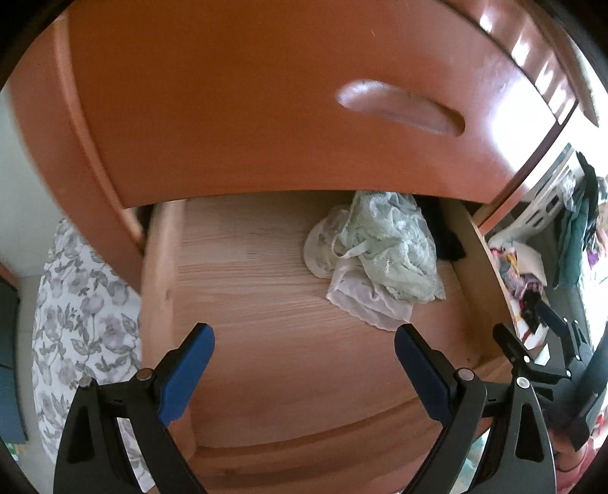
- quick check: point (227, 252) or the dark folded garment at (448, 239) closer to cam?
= point (227, 252)
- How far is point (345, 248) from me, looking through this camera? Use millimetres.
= 226
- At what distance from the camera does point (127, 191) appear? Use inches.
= 4.5
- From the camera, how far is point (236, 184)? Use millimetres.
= 136
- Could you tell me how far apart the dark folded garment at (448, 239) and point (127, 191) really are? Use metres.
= 0.349
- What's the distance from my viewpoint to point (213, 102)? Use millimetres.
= 86
